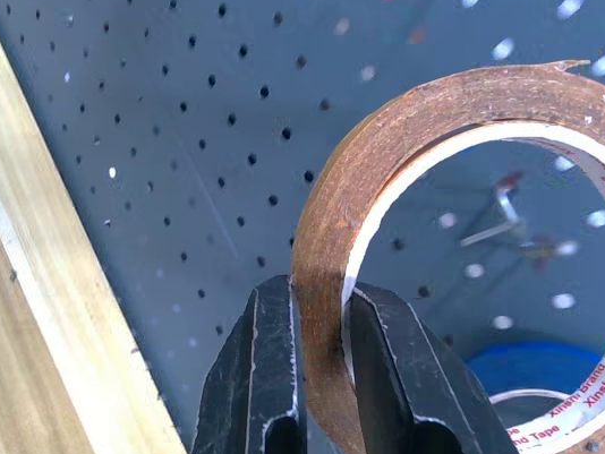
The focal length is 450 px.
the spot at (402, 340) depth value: 7.4 centimetres
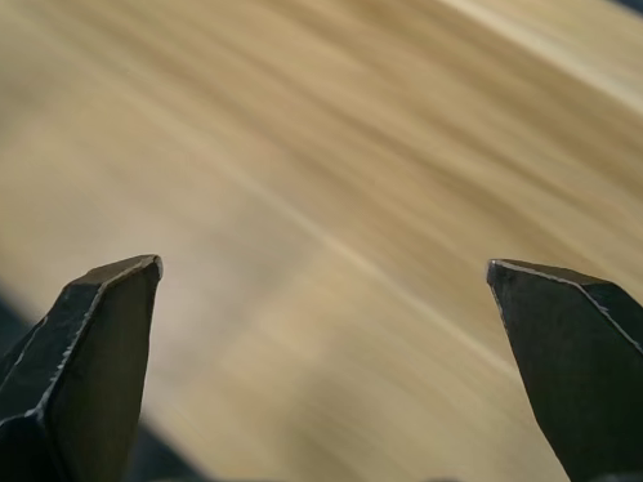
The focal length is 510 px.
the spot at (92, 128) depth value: 21.3 centimetres
